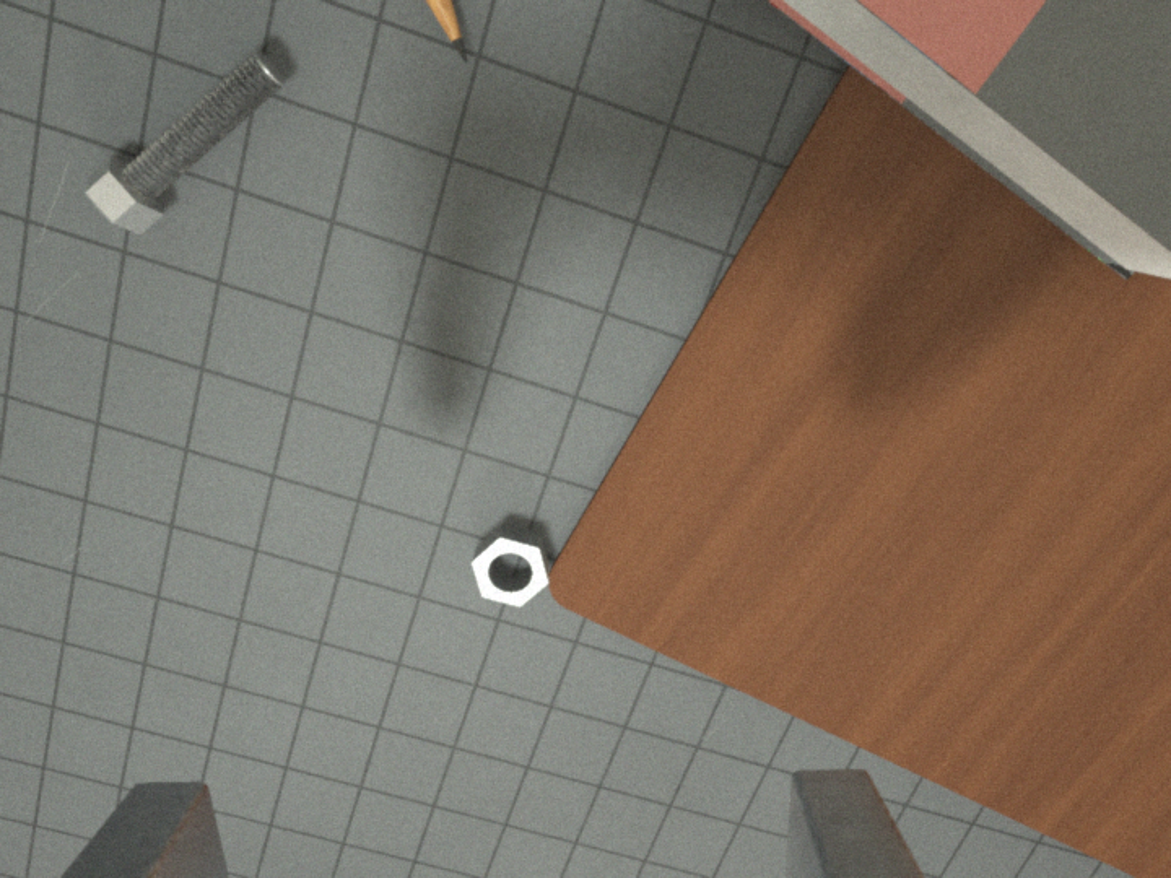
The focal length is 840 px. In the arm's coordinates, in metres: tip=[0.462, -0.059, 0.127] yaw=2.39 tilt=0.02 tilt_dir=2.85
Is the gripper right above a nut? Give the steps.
Nut: at (504, 582)
Spot straight below the gripper: (539, 517)
Error right in the image ≈ -0.008 m
Error up in the image ≈ -0.016 m
Image right, in the arm's axes = (cos(yaw), sin(yaw)) = (cos(2.39), sin(2.39)) = (-0.731, 0.683)
Image up, in the arm's axes = (-sin(yaw), cos(yaw)) = (-0.683, -0.731)
Move = error right * image right + error up * image up = -0.008 * (-0.731, 0.683) + (-0.016) * (-0.683, -0.731) = (0.017, 0.006) m
New position = tip + move = (0.462, -0.059) + (0.017, 0.006) = (0.479, -0.053) m
Distance to move = sqrt(0.017^2 + 0.006^2) = 0.018 m
Lined up (within 0.02 m)? 0.018 < 0.02, so yes
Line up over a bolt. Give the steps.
Bolt: at (179, 147)
Spot straight below the gripper: (539, 517)
Error right in the image ≈ -0.066 m
Error up in the image ≈ 0.086 m
Image right, in the arm's axes = (cos(yaw), sin(yaw)) = (cos(2.39), sin(2.39)) = (-0.731, 0.683)
Image up, in the arm's axes = (-sin(yaw), cos(yaw)) = (-0.683, -0.731)
Move = error right * image right + error up * image up = -0.066 * (-0.731, 0.683) + 0.086 * (-0.683, -0.731) = (-0.010, -0.108) m
New position = tip + move = (0.462, -0.059) + (-0.010, -0.108) = (0.452, -0.167) m
Distance to move = sqrt((-0.010)^2 + (-0.108)^2) = 0.108 m
Lined up to begin with (within 0.02 m)? 0.108 >= 0.02, so no
